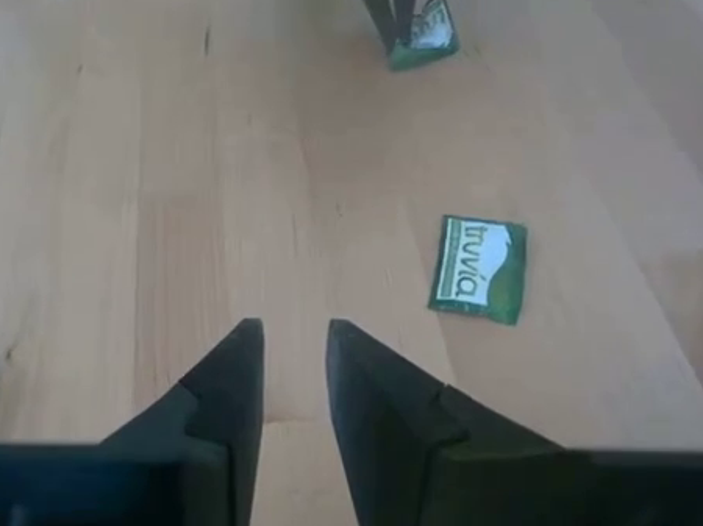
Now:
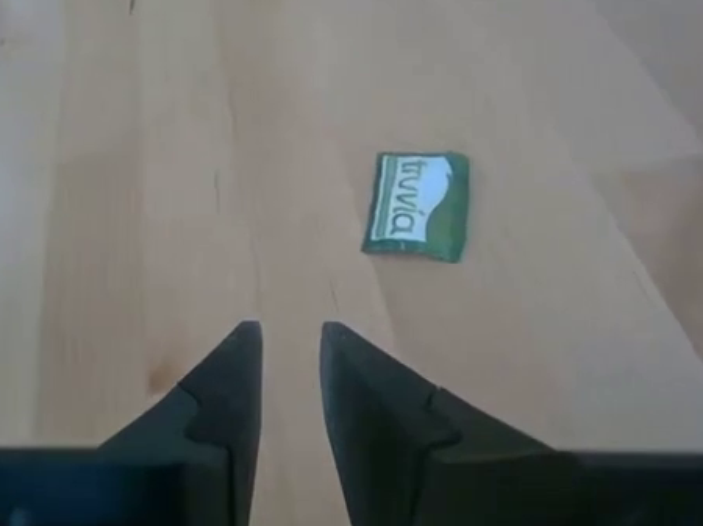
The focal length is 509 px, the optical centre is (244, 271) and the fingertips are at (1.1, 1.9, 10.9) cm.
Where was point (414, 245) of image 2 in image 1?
[477, 308]
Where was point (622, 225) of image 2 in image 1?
[662, 302]
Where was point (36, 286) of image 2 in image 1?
[128, 313]
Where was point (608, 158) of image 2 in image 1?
[652, 241]
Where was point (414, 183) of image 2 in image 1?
[476, 248]
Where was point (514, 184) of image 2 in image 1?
[566, 257]
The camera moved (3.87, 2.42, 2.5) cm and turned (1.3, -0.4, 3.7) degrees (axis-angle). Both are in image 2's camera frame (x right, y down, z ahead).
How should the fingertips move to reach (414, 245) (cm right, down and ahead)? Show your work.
Match in image 1: (477, 308)
Lens distortion: small
Without the rotation = (477, 308) rotated by (-1.3, 0.4, -3.7) degrees = (484, 304)
Shift in x = 484 − 414 = 70 px
Pixels from centre = 484 − 244 = 240 px
Depth = (focal length × move right − pixels from centre × move ahead) / shift = (509 × 3.87 − 240 × 2.5) / 70 = (1969.83 − 600) / 70 = 1369.83 / 70 = 19.6 cm
Right of the camera = (x − centre x) × depth / focal length = (414 − 244) × 19.6 / 509 = 6.5 cm
Down from the camera = (y − centre y) × depth / focal length = (245 − 271) × 19.6 / 509 = -1.0 cm
From the fingertips = (right, down, depth) − fingertips = (6.5, -1.0, 19.6) − (1.1, 1.9, 10.9) = (5.4, -2.9, 8.7) cm
Between the fingers? no
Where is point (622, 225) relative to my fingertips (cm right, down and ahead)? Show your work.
Match in image 1: (662, 302)
Lens distortion: small
Without the rotation = (662, 302) rotated by (-1.3, 0.4, -3.7) degrees = (670, 286)
Shift in y = 286 − 225 = 61 px
Pixels from centre = 286 − 271 = 15 px
Depth = (focal length × move down − pixels from centre × move ahead) / shift = (509 × 2.42 − 15 × 2.5) / 61 = (1231.78 − 37.5) / 61 = 1194.28 / 61 = 19.6 cm
Right of the camera ≈ 14.8 cm
Down from the camera ≈ -1.8 cm
From the fingertips = (right, down, depth) − fingertips = (14.8, -1.8, 19.6) − (1.1, 1.9, 10.9) = (13.7, -3.7, 8.7) cm
Between the fingers? no
